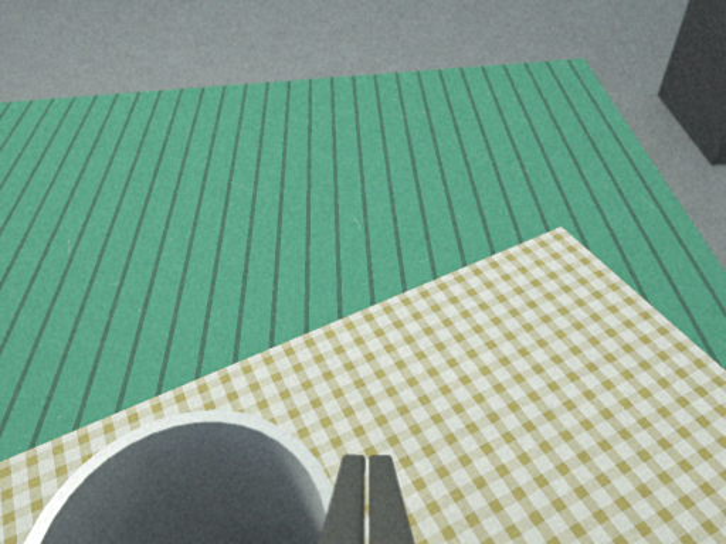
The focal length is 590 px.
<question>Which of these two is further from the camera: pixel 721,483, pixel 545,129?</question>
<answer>pixel 545,129</answer>
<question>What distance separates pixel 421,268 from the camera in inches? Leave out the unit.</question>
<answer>11.7</answer>
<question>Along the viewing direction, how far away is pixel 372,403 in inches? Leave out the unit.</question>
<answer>9.6</answer>
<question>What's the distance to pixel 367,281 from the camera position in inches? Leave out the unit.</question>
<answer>11.5</answer>
